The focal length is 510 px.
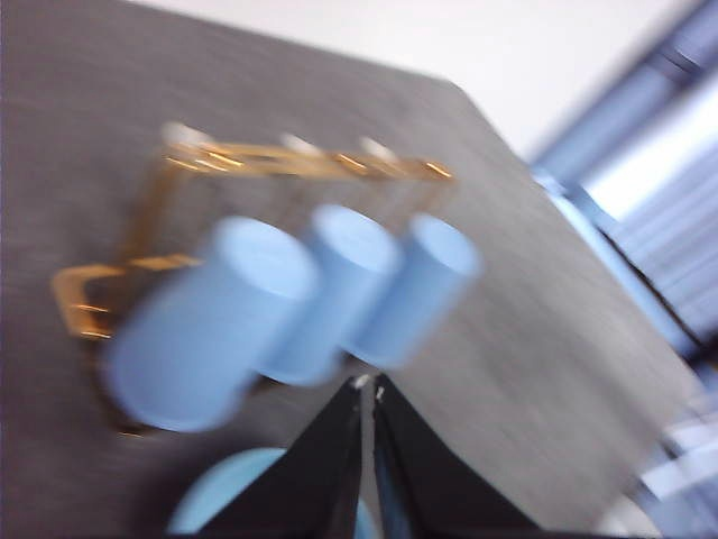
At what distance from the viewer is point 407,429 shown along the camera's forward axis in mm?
94

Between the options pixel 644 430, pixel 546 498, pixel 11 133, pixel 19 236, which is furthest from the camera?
pixel 644 430

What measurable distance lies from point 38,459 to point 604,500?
0.515 metres

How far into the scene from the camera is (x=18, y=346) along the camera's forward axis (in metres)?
0.321

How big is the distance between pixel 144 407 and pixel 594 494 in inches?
18.19

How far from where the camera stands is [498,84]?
4.035 ft

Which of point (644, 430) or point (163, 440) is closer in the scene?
point (163, 440)

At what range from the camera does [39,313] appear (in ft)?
1.119

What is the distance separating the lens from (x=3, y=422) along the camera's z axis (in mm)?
292

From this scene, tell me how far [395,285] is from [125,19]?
1.626ft

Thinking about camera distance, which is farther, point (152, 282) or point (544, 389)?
point (544, 389)

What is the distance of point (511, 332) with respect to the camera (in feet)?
2.081

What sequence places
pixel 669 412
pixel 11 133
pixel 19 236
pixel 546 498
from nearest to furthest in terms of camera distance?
pixel 19 236 < pixel 11 133 < pixel 546 498 < pixel 669 412

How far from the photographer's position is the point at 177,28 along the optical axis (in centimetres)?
65.6

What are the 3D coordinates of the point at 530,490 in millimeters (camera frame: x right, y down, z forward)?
(154, 208, 484)

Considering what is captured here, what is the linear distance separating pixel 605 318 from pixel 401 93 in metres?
0.520

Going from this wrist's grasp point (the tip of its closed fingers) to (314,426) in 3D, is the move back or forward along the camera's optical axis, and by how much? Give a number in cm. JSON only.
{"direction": "back", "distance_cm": 2.7}

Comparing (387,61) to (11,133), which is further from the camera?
(387,61)

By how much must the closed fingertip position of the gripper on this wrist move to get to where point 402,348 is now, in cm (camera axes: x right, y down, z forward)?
(2.7, 3.4, 28.9)

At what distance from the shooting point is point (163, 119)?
0.531 metres

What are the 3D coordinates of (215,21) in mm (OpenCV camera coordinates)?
(-214, -351, 723)

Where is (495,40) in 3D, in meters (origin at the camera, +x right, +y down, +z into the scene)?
(0.277, -0.497, 1.110)

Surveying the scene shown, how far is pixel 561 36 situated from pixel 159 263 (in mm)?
1147

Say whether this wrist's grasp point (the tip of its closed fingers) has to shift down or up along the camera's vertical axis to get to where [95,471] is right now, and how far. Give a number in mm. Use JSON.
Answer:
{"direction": "down", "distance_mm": 89}

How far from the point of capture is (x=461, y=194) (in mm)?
805

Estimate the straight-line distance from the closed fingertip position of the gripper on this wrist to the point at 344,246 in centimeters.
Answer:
19.4

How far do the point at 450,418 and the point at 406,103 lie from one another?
0.613 m
